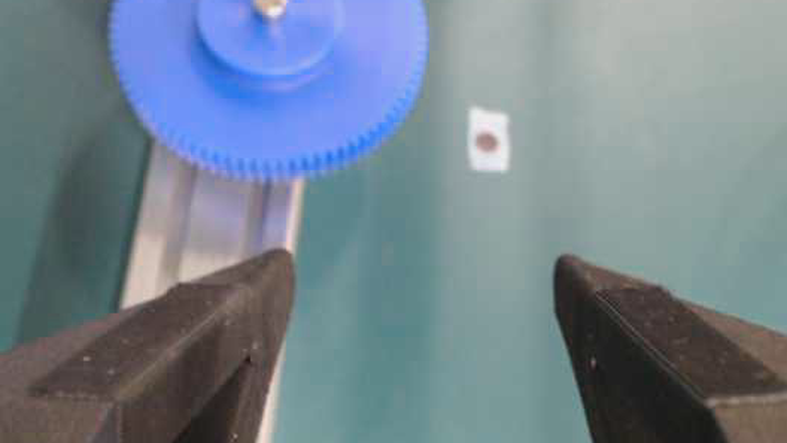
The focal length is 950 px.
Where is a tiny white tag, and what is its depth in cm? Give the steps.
Pixel: (488, 130)
Endpoints: (468, 140), (509, 140)
Size in the image = 509 − 468 = 41 px
Real size ≈ 1.9 cm
Distance from the camera = focal length × real size ÷ size in the image = 950 × 1.9 ÷ 41 = 44.0 cm
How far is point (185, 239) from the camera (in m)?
0.37
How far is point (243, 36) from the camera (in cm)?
36.1
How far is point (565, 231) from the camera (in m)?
0.43
